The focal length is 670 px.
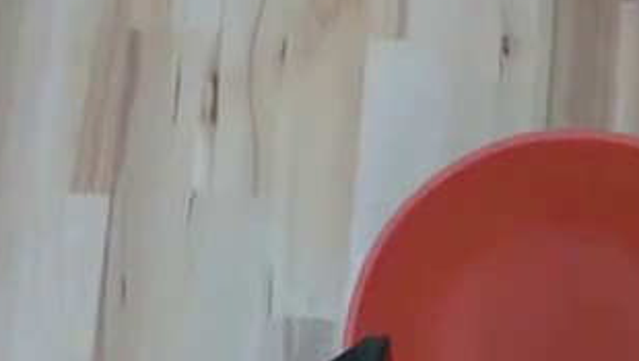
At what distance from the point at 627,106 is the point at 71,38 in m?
0.302

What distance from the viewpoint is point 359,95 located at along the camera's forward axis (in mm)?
359

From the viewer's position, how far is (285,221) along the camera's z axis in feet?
1.174

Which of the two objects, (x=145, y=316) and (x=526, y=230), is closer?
(x=526, y=230)

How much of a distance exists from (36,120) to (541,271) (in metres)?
0.284

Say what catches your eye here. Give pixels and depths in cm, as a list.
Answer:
- red bowl (582, 353): 27.3 cm

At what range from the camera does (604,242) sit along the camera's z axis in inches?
10.83

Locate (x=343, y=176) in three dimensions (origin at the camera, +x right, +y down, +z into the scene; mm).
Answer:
(14, -2, 354)

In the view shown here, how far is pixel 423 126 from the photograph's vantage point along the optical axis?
0.348m

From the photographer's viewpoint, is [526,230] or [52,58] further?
[52,58]

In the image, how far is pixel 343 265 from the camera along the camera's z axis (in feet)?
1.134

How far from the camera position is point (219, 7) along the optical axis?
0.388 m

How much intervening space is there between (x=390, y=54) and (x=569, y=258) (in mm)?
146

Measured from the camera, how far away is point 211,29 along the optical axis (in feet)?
1.270

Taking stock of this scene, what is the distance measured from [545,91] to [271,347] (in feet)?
0.633

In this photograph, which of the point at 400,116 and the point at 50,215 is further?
the point at 50,215

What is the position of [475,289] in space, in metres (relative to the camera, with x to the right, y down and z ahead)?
(0.069, 0.048, 0.287)

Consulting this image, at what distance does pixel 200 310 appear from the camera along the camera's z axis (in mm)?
361
